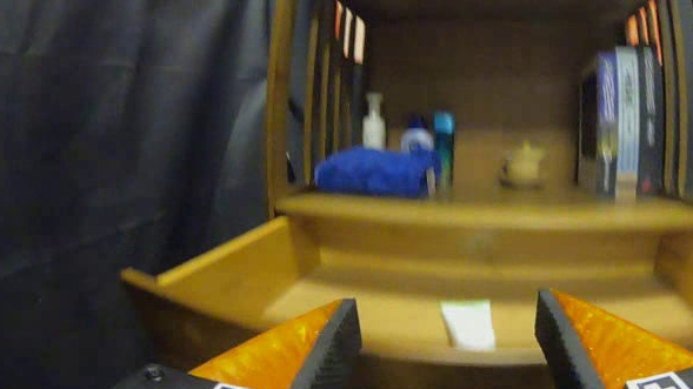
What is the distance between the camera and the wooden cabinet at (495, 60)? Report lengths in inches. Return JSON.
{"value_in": 28.2}
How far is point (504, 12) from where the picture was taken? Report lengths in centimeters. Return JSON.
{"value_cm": 63.2}
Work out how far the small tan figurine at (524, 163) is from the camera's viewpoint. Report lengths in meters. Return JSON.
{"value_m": 0.676}
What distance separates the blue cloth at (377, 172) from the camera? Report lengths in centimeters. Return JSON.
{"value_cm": 58.8}
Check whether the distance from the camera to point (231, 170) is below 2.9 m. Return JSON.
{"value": true}
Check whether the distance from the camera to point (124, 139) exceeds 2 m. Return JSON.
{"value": false}
